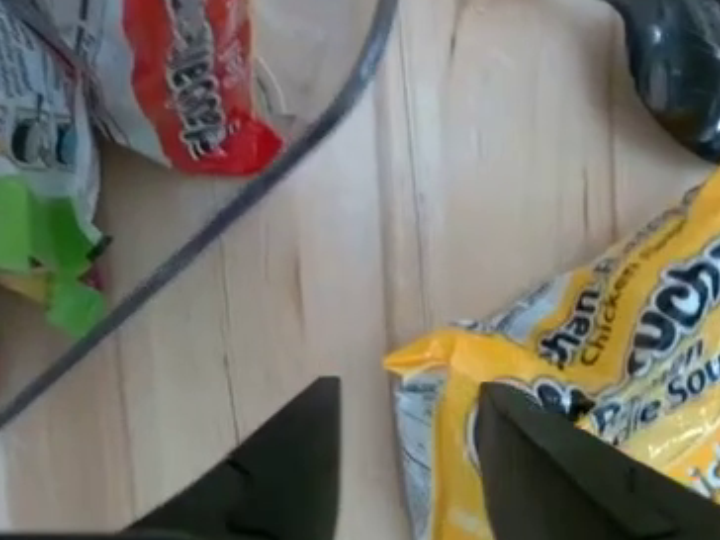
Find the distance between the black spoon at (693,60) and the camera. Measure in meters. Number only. 0.183
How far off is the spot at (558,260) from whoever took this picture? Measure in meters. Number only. 0.193
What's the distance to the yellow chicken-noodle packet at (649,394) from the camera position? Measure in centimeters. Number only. 14.5
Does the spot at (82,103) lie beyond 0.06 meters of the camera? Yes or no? Yes
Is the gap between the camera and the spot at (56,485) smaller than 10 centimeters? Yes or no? No
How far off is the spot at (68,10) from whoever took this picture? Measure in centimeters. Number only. 10.0
